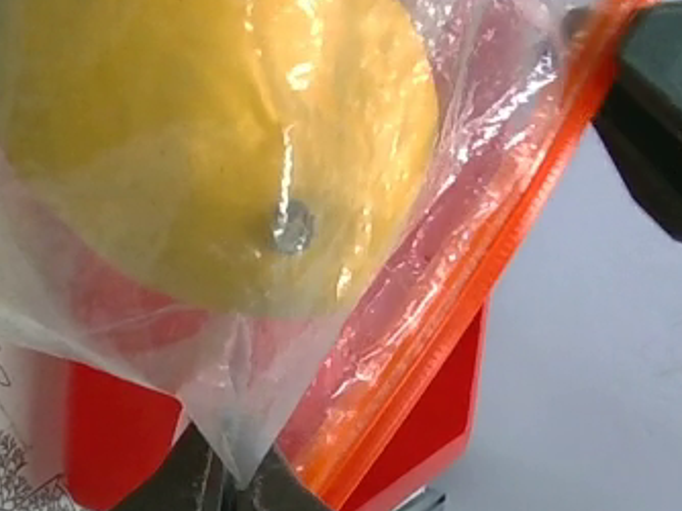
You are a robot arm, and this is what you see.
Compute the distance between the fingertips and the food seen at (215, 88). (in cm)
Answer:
Roughly 7.4 centimeters
